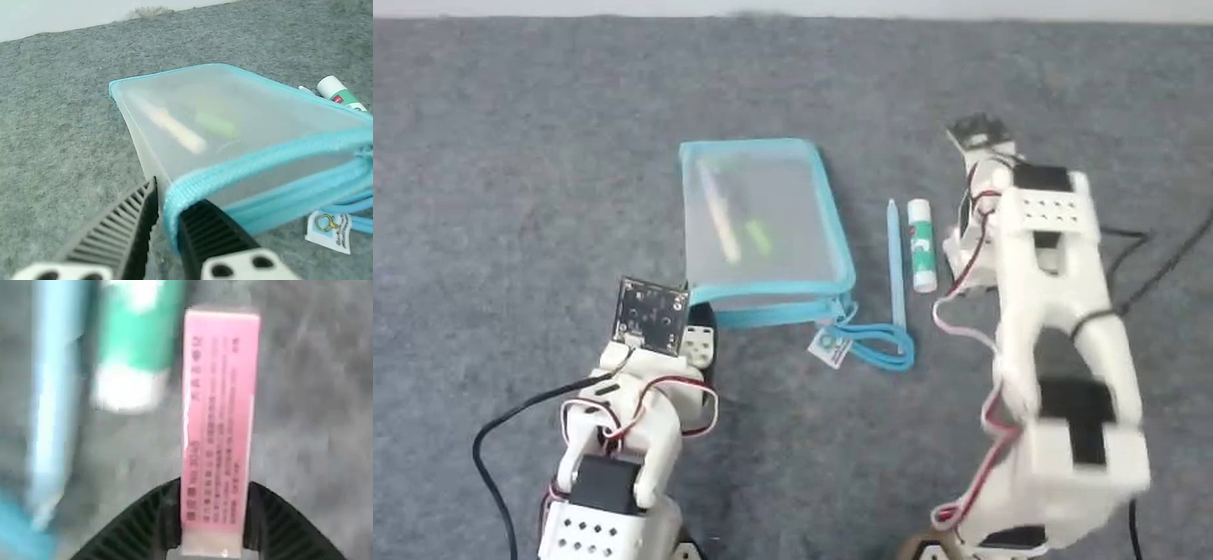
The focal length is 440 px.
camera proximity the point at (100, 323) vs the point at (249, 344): point at (249, 344)
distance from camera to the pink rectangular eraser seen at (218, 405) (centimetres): 10.4
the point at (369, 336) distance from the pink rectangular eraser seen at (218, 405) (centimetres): 6.2
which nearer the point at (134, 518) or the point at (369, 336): point at (134, 518)
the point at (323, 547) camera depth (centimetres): 9.9
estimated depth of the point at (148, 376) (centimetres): 13.7
